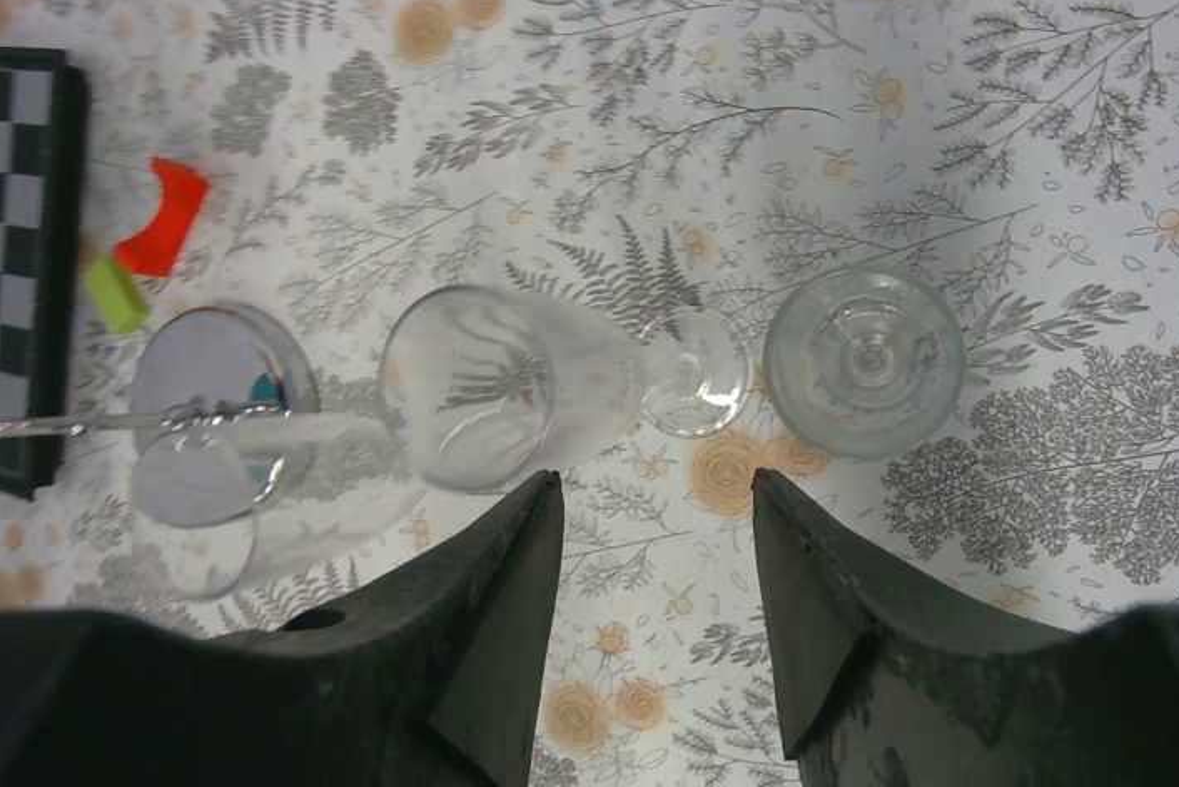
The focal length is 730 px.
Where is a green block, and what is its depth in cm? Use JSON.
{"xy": [109, 284], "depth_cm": 49.9}
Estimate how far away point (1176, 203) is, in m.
0.309
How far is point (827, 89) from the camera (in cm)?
35.3
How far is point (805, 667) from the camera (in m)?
0.097
